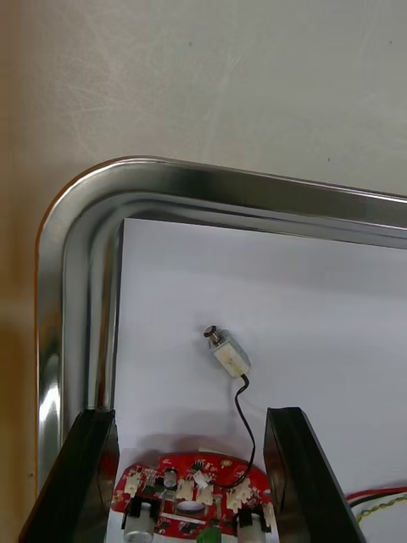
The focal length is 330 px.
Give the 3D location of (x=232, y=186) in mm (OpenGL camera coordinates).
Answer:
(13, 26, -112)

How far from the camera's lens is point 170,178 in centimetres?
11.1

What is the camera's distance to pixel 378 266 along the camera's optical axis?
15.5cm

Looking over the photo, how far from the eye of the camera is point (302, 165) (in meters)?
0.141

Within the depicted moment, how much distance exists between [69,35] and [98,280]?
0.095 m

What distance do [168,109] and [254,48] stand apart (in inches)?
1.59

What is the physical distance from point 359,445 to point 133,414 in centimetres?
13.0

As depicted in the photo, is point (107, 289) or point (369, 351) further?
point (369, 351)

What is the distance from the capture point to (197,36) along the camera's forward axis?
12.5 cm

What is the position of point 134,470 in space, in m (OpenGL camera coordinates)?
(-0.032, -0.108, -0.172)

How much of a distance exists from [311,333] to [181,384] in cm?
7.1

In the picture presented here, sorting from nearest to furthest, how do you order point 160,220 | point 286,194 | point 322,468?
point 322,468, point 286,194, point 160,220

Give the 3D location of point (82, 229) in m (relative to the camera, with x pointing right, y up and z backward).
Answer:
(-0.041, 0.012, -0.121)

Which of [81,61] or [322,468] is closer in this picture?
[322,468]

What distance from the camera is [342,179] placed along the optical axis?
0.144 metres

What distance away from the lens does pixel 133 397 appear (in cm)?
17.2

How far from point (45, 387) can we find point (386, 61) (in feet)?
0.618

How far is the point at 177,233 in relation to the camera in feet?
0.478

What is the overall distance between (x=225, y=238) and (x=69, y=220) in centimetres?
6.6

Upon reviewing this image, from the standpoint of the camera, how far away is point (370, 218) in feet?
0.386

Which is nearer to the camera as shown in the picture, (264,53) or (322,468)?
(322,468)

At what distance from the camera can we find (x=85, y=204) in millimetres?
113

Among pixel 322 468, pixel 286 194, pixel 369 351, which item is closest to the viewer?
pixel 322 468
